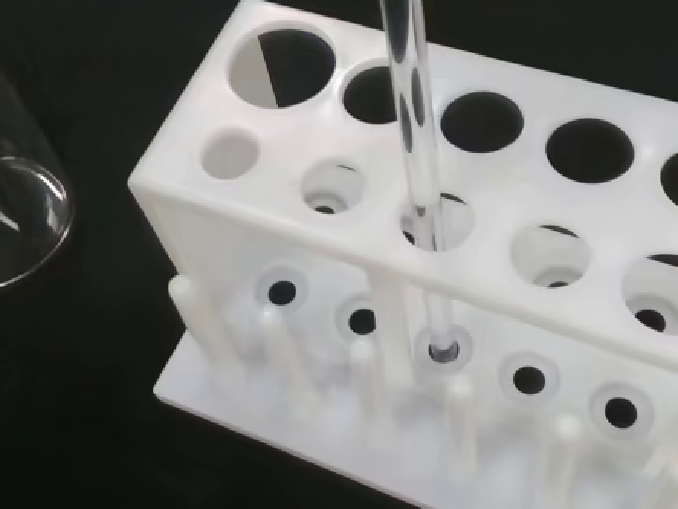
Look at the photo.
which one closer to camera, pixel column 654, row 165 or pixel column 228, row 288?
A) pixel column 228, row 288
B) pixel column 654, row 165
B)
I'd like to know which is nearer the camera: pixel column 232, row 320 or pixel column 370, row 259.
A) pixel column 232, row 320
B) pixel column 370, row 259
B)
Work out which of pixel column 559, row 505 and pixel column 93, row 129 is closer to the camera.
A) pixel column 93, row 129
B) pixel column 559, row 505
B)
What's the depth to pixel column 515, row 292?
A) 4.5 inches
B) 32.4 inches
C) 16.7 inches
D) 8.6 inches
D)
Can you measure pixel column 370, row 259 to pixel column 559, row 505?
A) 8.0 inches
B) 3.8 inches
B)
